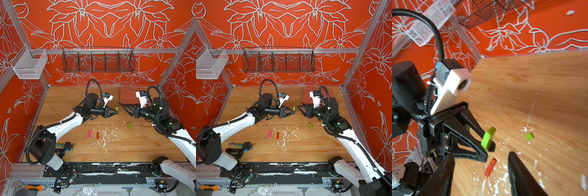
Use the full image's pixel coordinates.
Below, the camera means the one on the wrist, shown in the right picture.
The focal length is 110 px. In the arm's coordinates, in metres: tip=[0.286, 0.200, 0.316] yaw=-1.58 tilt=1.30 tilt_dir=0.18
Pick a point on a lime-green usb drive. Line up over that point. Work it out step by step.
Lime-green usb drive: at (488, 136)
Spot straight below the gripper: (549, 194)
Offset right in the image ≈ -0.025 m
Offset up in the image ≈ 0.048 m
Image right, in the arm's axes = (cos(yaw), sin(yaw)) = (cos(-1.58), sin(-1.58)) = (-0.009, -1.000)
Image up, in the arm's axes = (-sin(yaw), cos(yaw)) = (1.000, -0.009)
Move = offset right * image right + offset up * image up = -0.025 * (-0.009, -1.000) + 0.048 * (1.000, -0.009) = (0.048, 0.025) m
Goal = tip + move = (0.286, 0.200) + (0.048, 0.025) = (0.334, 0.225) m
Length of the move = sqrt(0.048^2 + 0.025^2) = 0.054 m
Lined up before the move (within 0.02 m)? 0.054 >= 0.02, so no
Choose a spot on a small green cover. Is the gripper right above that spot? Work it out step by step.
Small green cover: at (529, 136)
Spot straight below the gripper: (549, 194)
Offset right in the image ≈ -0.006 m
Offset up in the image ≈ 0.139 m
Image right, in the arm's axes = (cos(yaw), sin(yaw)) = (cos(-1.58), sin(-1.58)) = (-0.009, -1.000)
Image up, in the arm's axes = (-sin(yaw), cos(yaw)) = (1.000, -0.009)
Move = offset right * image right + offset up * image up = -0.006 * (-0.009, -1.000) + 0.139 * (1.000, -0.009) = (0.139, 0.005) m
Goal = tip + move = (0.286, 0.200) + (0.139, 0.005) = (0.425, 0.205) m
Length of the move = sqrt(0.139^2 + 0.005^2) = 0.139 m
Lined up (within 0.02 m)? 0.139 >= 0.02, so no
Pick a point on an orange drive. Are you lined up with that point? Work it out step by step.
Orange drive: at (490, 167)
Spot straight below the gripper: (549, 194)
Offset right in the image ≈ -0.159 m
Offset up in the image ≈ 0.074 m
Image right, in the arm's axes = (cos(yaw), sin(yaw)) = (cos(-1.58), sin(-1.58)) = (-0.009, -1.000)
Image up, in the arm's axes = (-sin(yaw), cos(yaw)) = (1.000, -0.009)
Move = offset right * image right + offset up * image up = -0.159 * (-0.009, -1.000) + 0.074 * (1.000, -0.009) = (0.075, 0.158) m
Goal = tip + move = (0.286, 0.200) + (0.075, 0.158) = (0.361, 0.358) m
Length of the move = sqrt(0.075^2 + 0.158^2) = 0.175 m
Lined up (within 0.02 m)? 0.175 >= 0.02, so no
